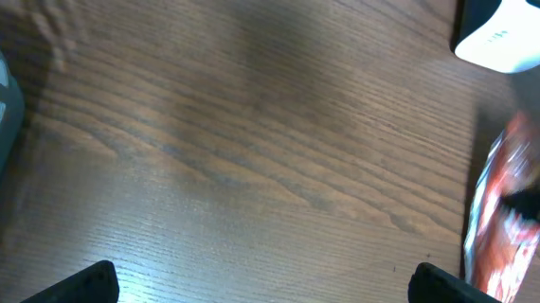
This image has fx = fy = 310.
how far ahead along the gripper direction is the white barcode scanner seen at 511,28
Measure in centimetres. Digits only.

22.7

Which way, up or down in its own camera frame, should the end effector shift to point directly at the white barcode scanner seen at 511,28?

up

Say whether the arm needs to shift left or right to align with the white barcode scanner seen at 511,28.

right

